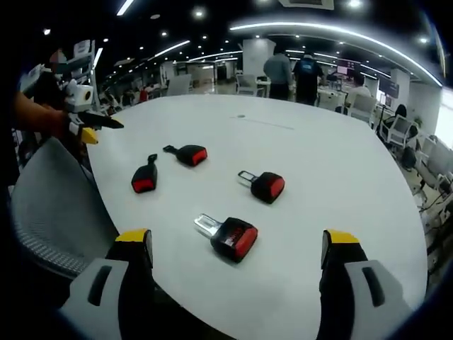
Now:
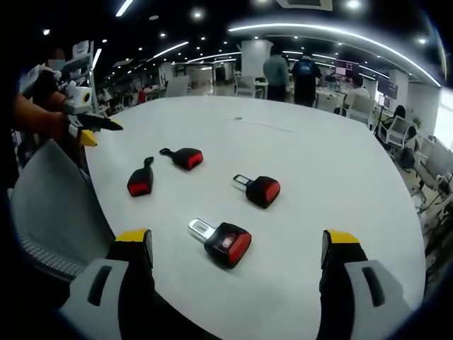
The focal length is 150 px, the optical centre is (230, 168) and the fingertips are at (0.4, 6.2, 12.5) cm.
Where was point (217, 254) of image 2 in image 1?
[223, 249]
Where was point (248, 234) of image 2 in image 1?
[254, 228]
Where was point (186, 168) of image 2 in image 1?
[190, 164]
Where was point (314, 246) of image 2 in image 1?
[318, 242]
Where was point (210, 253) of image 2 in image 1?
[216, 249]
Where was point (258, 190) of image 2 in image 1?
[263, 186]
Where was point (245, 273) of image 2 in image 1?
[251, 268]
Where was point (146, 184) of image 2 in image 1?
[151, 181]
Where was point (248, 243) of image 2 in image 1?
[254, 237]
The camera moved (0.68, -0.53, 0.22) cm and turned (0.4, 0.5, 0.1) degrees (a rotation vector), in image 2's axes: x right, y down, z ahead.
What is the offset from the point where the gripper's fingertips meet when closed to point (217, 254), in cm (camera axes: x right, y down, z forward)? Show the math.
Match in image 1: (223, 249)
Lens distortion: too large to triangulate
Depth ≈ 16.4 cm
Right of the camera ≈ -1.7 cm
Down from the camera ≈ 10.8 cm
Offset = (right, down, depth) - fingertips = (-1.7, 10.8, 16.4) - (0.4, 6.2, 12.5) = (-2.1, 4.6, 3.9) cm
If I closed now, would that point be between the fingertips? no
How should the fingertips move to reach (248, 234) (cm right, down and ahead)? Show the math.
Match in image 1: (254, 228)
Lens distortion: small
Without the rotation = (254, 228) rotated by (-0.4, -0.5, -0.1) degrees = (253, 229)
Disparity in x = 253 - 248 = 5 px, too small to triangulate
Depth ≈ 18.5 cm
Right of the camera ≈ 2.4 cm
Down from the camera ≈ 8.8 cm
Offset = (right, down, depth) - fingertips = (2.4, 8.8, 18.5) - (0.4, 6.2, 12.5) = (2.0, 2.6, 6.0) cm
If I closed now, would that point be between the fingertips? no
